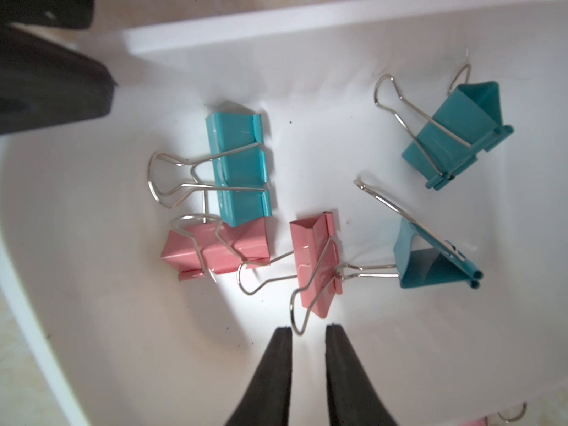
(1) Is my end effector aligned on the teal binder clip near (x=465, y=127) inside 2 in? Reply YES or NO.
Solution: NO
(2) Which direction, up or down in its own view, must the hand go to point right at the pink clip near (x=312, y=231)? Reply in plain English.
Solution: Per the wrist feed, pointing the jaws at the pink clip near (x=312, y=231) needs a move up.
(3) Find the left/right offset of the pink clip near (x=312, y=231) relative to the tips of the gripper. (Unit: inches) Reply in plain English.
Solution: The side offset from the fingertips to the pink clip near (x=312, y=231) works out to 0.1 in to the right.
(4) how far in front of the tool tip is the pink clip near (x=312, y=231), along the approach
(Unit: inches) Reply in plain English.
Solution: In the gripper's forward direction, the gap from the tips to the pink clip near (x=312, y=231) measures 2.0 in.
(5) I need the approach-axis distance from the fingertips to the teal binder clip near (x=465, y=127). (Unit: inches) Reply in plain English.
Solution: The forward offset of the teal binder clip near (x=465, y=127) from the gripper's fingertips along the gripper's axis is 1.9 in.
